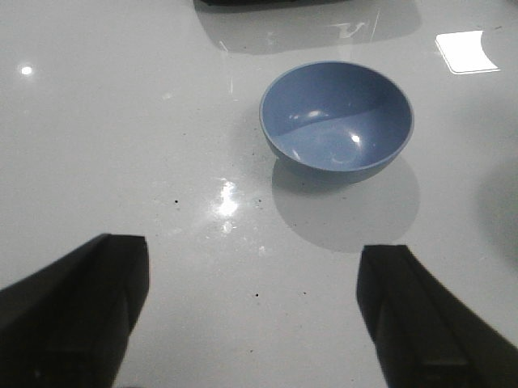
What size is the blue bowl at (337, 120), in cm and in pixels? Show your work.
Real size ≈ 13.1 cm
Opposite edges: (261, 122), (412, 122)
Apparent size = 412 − 261 = 151 px
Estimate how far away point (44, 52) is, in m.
0.513
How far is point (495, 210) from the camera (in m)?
0.351
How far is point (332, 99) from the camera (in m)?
0.411
